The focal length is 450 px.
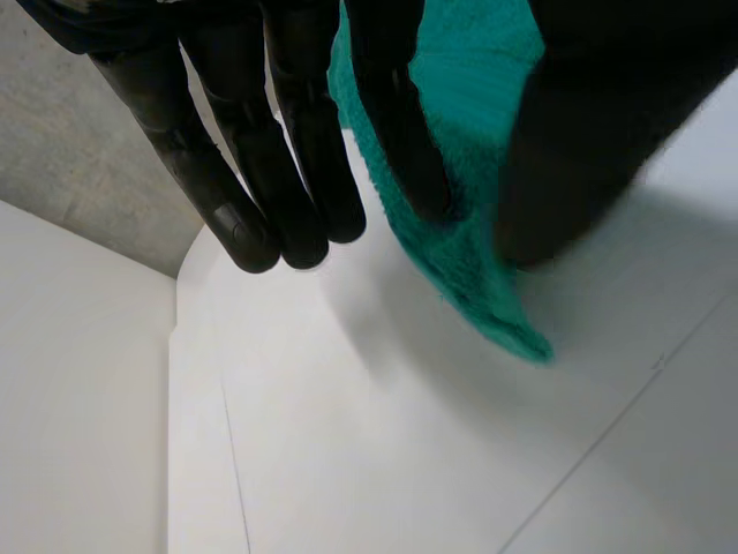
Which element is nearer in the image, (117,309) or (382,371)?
(382,371)

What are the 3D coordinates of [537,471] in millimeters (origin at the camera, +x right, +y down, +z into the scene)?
(43, 48, 114)

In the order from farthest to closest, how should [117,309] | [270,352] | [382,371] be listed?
[117,309], [270,352], [382,371]

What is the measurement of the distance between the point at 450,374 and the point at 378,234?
9.3 centimetres

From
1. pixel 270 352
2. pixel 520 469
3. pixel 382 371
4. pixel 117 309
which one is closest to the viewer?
pixel 520 469

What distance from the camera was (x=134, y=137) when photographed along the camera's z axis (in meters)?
0.52

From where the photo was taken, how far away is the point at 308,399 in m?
0.21

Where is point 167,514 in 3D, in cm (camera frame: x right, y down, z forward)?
(-12.7, 14.6, 28.1)

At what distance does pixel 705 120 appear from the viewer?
0.12m

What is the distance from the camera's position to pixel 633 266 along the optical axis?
0.12m

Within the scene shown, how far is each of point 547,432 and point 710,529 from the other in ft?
0.12

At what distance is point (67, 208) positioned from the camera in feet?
1.71

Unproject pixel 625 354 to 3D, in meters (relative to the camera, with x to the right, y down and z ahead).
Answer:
(0.062, 0.018, 0.110)

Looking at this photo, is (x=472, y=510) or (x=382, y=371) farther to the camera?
(x=382, y=371)

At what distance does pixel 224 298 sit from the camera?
14.58 inches

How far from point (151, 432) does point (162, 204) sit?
322 millimetres

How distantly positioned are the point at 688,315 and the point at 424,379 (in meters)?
0.08

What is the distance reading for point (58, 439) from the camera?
285 millimetres

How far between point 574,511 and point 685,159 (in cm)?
9.4

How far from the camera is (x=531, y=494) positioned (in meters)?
0.11

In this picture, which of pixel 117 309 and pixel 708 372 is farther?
pixel 117 309

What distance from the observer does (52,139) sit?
1.608ft

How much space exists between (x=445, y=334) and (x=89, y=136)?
20.30 inches
